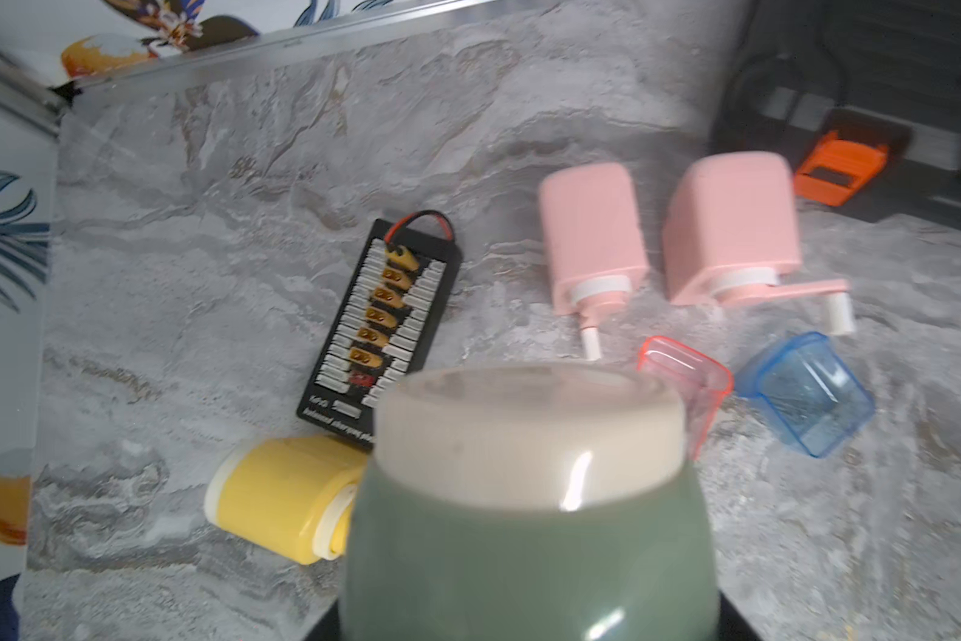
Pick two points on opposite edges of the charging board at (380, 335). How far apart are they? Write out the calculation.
Physical size ≈ 16.7 cm
Edge pixels: (339, 435), (433, 211)
Size in pixels = √((433 - 339)² + (435 - 211)²) = 243 px
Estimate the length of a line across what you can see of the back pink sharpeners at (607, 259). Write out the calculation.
Physical size ≈ 5.1 cm
Edge pixels: (550, 268), (645, 254)
Size in pixels = √((645 - 550)² + (268 - 254)²) = 96 px
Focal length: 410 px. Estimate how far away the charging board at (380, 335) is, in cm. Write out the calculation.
Depth = focal length × physical size / size in pixels = 410 × 16.7 / 243 = 28.2 cm
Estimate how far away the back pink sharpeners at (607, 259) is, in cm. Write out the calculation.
Depth = focal length × physical size / size in pixels = 410 × 5.1 / 96 = 21.8 cm
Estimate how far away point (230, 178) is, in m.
0.336
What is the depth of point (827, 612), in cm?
24.7
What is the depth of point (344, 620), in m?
0.066
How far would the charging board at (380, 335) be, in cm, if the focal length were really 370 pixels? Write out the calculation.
Depth = focal length × physical size / size in pixels = 370 × 16.7 / 243 = 25.4 cm
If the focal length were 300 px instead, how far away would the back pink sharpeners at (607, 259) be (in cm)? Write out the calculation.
Depth = focal length × physical size / size in pixels = 300 × 5.1 / 96 = 15.9 cm
